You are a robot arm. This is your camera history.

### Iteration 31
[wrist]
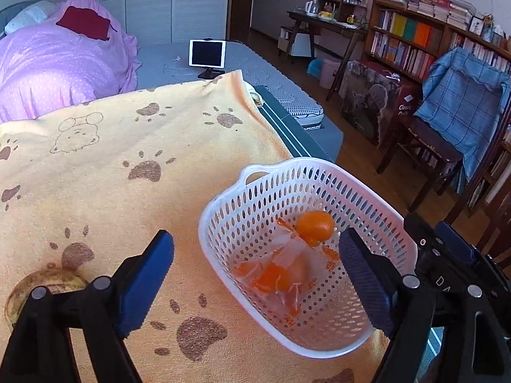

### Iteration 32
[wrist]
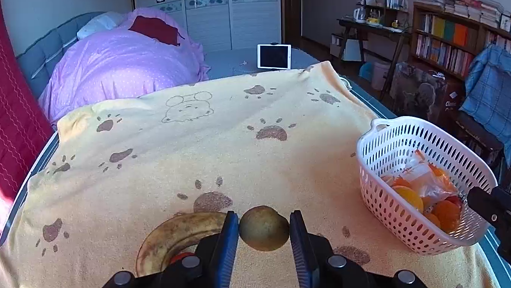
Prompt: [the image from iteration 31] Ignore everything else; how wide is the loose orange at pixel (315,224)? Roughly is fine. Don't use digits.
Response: Forty millimetres

